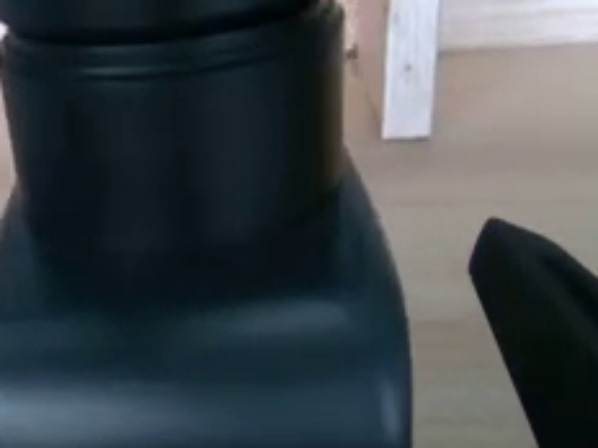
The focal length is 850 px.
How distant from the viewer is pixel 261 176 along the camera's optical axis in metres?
0.063

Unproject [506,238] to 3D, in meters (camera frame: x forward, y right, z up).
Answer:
(0.127, 0.028, -0.002)

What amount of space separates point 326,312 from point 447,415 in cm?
15.2

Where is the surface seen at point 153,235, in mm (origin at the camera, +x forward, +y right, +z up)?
(64, -11, -1)

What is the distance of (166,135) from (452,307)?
0.625ft

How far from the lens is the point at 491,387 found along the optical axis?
21.2 centimetres

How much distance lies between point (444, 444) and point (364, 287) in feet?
0.467

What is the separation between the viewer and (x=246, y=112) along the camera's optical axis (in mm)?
61

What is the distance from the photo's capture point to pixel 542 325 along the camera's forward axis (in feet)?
0.373

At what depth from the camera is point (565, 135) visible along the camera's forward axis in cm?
32.9

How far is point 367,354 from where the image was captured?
0.060m

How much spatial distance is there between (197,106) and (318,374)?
2.0 cm

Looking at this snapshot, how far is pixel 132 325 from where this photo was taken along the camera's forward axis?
59mm

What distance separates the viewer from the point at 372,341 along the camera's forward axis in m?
0.060

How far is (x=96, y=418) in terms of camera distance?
5.7cm

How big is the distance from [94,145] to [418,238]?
220mm

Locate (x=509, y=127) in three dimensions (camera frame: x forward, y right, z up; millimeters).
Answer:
(339, 73, 35)
